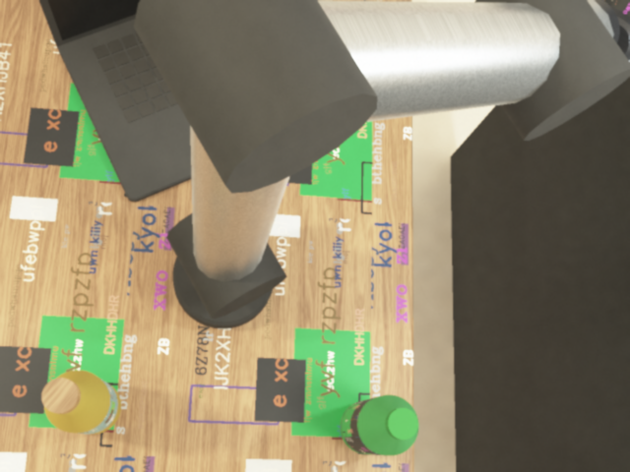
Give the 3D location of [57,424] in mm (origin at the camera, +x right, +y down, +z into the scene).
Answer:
(-244, 179, 735)

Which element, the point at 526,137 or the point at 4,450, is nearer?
the point at 526,137

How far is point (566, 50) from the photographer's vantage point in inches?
20.87

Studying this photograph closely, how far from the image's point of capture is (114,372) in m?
0.898

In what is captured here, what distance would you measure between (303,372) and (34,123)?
45.2 cm

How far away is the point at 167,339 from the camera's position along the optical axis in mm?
916

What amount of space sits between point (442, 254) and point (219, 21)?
1.417 m

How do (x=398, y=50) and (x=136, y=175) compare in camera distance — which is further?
(x=136, y=175)

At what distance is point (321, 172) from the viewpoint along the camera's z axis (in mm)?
998

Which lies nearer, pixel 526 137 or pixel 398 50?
pixel 398 50

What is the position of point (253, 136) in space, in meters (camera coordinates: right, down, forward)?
(-0.029, -0.047, 0.362)

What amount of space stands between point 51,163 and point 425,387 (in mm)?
990

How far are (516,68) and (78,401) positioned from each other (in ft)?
1.493

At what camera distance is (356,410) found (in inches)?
33.27

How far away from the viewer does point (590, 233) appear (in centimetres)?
111.0

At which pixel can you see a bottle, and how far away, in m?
[380,426], 0.774 m

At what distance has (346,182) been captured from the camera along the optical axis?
1000mm

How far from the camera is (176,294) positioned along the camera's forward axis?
35.43 inches
